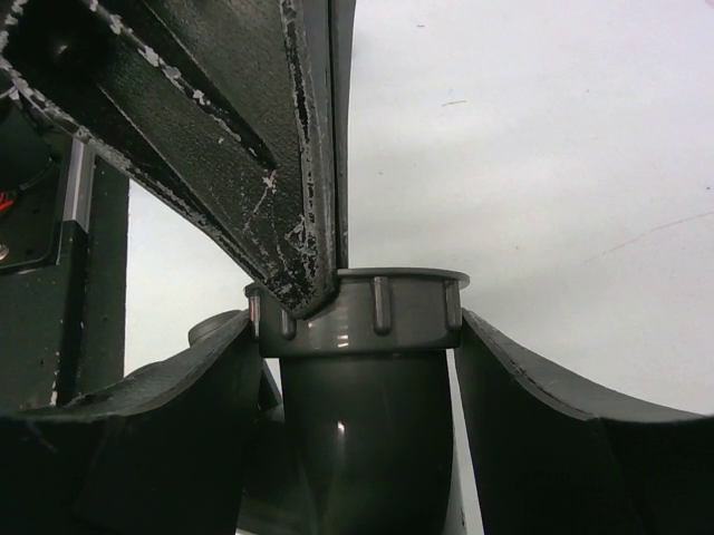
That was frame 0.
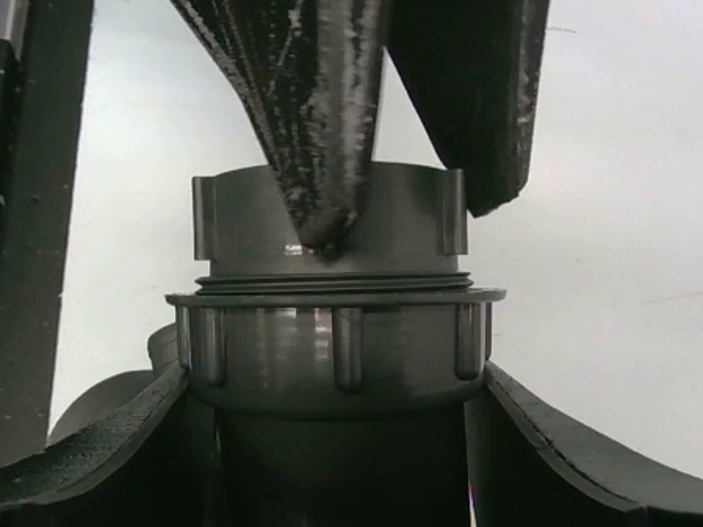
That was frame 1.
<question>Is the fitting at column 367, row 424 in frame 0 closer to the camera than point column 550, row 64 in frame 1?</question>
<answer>yes</answer>
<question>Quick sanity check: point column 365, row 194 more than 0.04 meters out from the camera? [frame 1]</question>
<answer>yes</answer>
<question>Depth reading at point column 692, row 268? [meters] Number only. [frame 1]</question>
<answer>0.411</answer>
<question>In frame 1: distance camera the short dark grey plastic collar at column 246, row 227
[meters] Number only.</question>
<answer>0.110</answer>
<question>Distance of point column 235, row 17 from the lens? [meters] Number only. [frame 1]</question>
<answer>0.102</answer>
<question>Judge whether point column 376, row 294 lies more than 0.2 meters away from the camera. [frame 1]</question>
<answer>no</answer>
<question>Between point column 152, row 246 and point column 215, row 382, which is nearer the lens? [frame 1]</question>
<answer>point column 215, row 382</answer>
